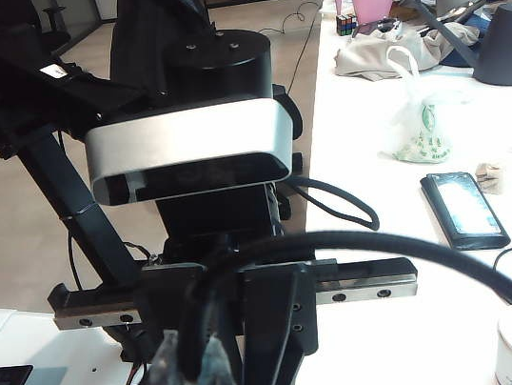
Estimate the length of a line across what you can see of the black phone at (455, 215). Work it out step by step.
True span ≈ 8.9 cm
Opposite edges: (439, 224), (486, 200)
Apparent span = √((486 − 439)² + (224 − 200)²) = 53 px
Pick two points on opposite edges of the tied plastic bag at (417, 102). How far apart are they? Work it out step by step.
True span ≈ 19.7 cm
Opposite edges: (415, 60), (421, 162)
Apparent span = √((421 − 415)² + (162 − 60)²) = 102 px
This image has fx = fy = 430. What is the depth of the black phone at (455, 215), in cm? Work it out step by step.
Distance = focal length × true span ÷ apparent span = 430 × 8.9 ÷ 53 = 72.2 cm
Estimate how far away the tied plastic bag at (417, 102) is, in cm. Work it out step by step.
Distance = focal length × true span ÷ apparent span = 430 × 19.7 ÷ 102 = 83.0 cm
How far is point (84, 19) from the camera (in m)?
5.02
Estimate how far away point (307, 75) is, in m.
3.27
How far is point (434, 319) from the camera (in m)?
0.57
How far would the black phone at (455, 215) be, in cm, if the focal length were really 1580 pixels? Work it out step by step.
Distance = focal length × true span ÷ apparent span = 1580 × 8.9 ÷ 53 = 265.3 cm
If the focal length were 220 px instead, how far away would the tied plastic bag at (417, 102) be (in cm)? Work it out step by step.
Distance = focal length × true span ÷ apparent span = 220 × 19.7 ÷ 102 = 42.5 cm
